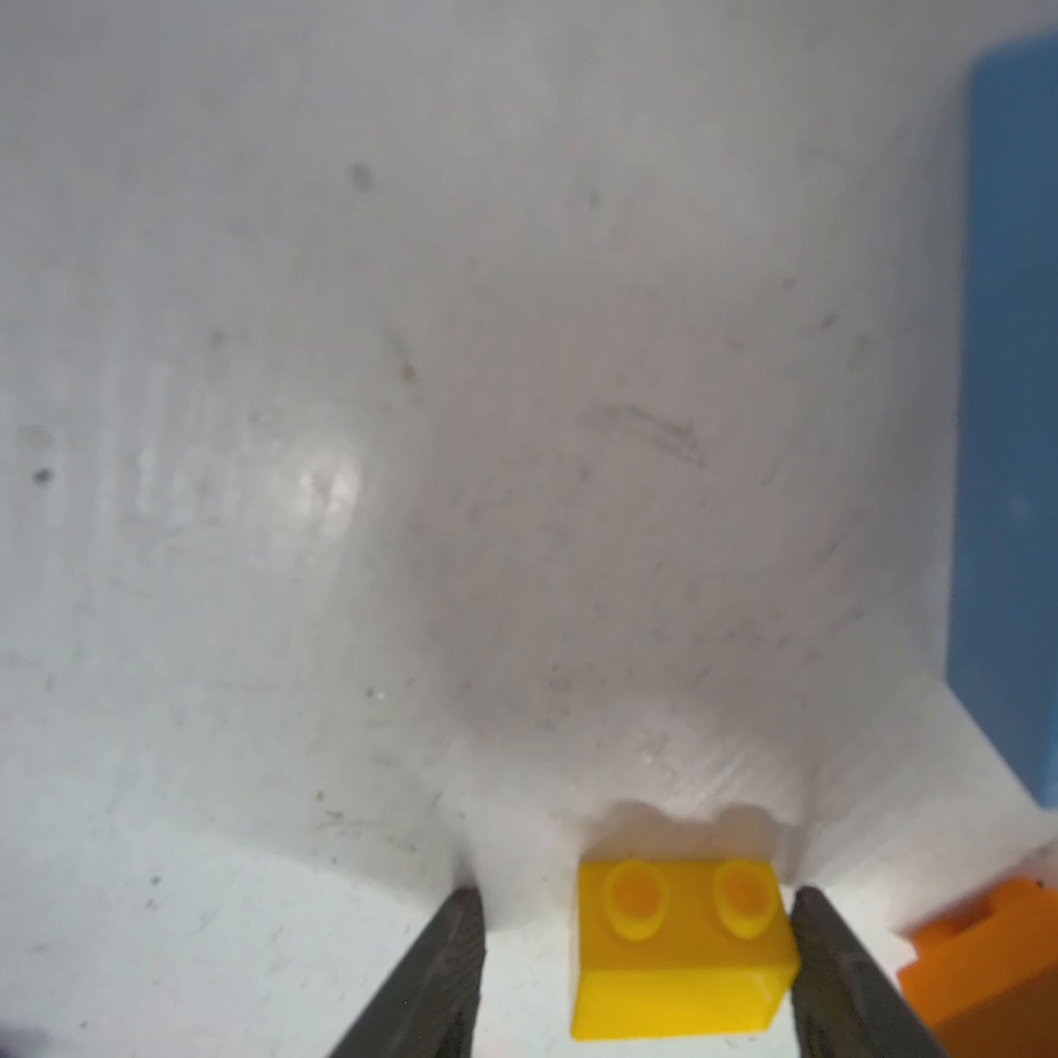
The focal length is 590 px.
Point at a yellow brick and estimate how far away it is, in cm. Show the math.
Location: (704, 979)
Opposite edges: (579, 951), (795, 949)
Size in pixels = sqrt((795 - 579)^2 + (951 - 949)^2) = 216 px
Physical size ≈ 3.2 cm
Distance = focal length * physical size / size in pixels = 590 * 3.2 / 216 = 8.7 cm
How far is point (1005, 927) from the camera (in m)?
0.10
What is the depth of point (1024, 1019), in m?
0.10
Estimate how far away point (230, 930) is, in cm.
9.1
